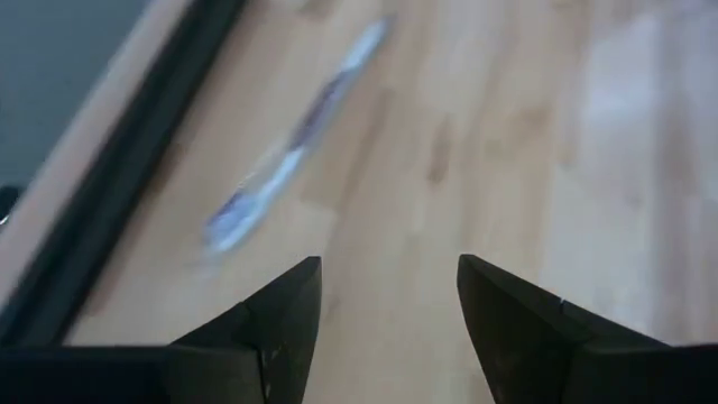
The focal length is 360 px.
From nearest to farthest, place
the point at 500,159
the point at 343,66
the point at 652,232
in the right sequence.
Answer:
the point at 343,66 → the point at 500,159 → the point at 652,232

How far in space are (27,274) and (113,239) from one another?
0.104ft

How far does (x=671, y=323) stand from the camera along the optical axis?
0.811ft

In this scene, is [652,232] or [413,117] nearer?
[413,117]

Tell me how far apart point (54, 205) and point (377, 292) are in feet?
0.512

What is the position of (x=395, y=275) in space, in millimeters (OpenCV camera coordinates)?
(19, 39, 202)

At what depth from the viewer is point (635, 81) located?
301 mm

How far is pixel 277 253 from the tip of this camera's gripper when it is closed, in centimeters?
9.5

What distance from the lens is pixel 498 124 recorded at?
0.818 ft

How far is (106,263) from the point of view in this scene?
0.165 m

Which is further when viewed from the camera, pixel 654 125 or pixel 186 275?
pixel 654 125

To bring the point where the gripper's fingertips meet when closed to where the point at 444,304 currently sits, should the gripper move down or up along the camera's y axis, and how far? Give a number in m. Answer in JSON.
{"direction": "down", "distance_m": 0.037}

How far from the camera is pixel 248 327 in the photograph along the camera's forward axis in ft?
0.208

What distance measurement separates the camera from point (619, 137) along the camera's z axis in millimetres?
279

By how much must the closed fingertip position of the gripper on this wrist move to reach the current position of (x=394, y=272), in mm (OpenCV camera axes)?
(8, 18, 93)

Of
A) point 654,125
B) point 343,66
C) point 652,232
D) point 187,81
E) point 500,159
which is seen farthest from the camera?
point 654,125

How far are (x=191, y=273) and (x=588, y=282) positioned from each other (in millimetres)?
240

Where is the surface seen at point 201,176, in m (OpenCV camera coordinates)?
(-0.082, -0.015, 0.187)

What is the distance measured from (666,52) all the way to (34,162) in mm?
468

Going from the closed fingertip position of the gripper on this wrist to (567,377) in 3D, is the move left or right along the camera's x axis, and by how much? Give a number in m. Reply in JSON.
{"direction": "right", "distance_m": 0.024}

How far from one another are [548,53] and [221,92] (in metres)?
0.243

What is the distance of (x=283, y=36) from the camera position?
0.221 m

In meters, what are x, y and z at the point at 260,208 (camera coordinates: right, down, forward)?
(-0.052, 0.001, 0.188)

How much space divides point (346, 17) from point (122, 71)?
0.444 feet

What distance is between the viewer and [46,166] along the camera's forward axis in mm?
165

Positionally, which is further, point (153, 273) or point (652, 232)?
point (652, 232)

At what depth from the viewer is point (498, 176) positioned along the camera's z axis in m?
0.239
